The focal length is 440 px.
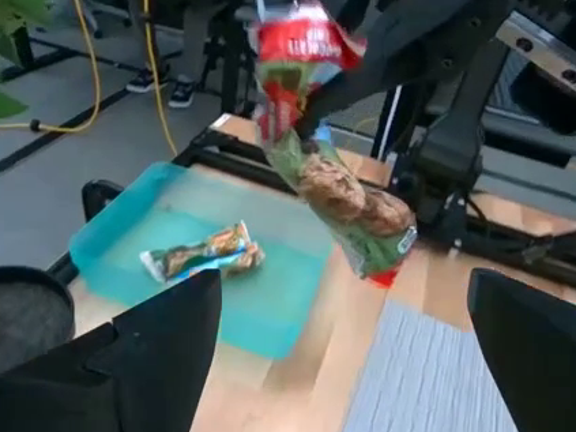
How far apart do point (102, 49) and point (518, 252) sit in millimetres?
3340

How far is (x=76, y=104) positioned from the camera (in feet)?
8.37

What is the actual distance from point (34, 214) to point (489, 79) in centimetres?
178.8

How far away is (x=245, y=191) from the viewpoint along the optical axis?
0.61m

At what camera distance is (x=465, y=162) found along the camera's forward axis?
0.57 meters

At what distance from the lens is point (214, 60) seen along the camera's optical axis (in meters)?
2.93

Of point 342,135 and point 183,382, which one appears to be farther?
point 342,135

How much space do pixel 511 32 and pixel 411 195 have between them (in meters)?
0.51

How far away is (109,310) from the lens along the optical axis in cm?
47.6

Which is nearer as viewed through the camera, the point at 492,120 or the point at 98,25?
the point at 492,120

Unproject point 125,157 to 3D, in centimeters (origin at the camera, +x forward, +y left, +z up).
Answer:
(218.9, 80.5, 29.1)

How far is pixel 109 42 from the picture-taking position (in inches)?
131.79

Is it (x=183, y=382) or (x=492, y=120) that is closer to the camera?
(x=183, y=382)

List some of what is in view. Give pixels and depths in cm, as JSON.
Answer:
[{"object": "granola bar", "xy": [345, 205], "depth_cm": 16.4}]

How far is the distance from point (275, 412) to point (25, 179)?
194.3 centimetres

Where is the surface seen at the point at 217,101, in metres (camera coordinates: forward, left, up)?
(2.827, 0.455, 0.735)

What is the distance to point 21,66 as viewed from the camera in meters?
2.81

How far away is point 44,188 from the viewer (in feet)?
6.28
